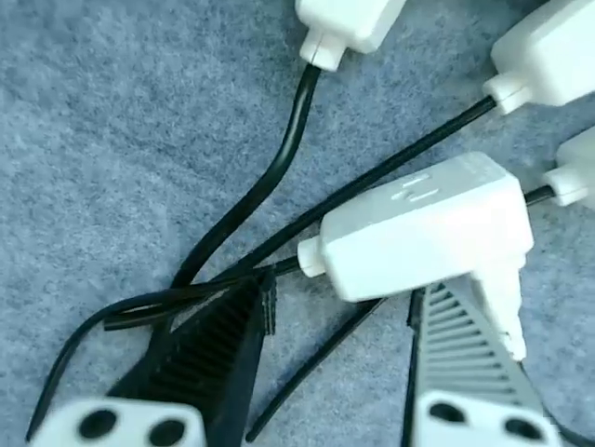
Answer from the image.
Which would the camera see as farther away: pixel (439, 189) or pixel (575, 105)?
Pixel (575, 105) is farther.

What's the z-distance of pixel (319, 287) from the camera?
Roughly 14.0 cm.

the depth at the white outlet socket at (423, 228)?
I'd estimate 9.6 cm.

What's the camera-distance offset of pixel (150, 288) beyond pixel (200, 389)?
Close to 5.6 cm.

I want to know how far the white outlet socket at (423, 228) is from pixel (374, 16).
Best guess: 4.8 cm.

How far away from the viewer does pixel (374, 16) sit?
Somewhere near 9.1 cm.

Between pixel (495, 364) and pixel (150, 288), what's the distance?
That's roughly 10.4 cm.

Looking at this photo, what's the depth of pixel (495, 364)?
The camera is 8.7 cm from pixel (495, 364).

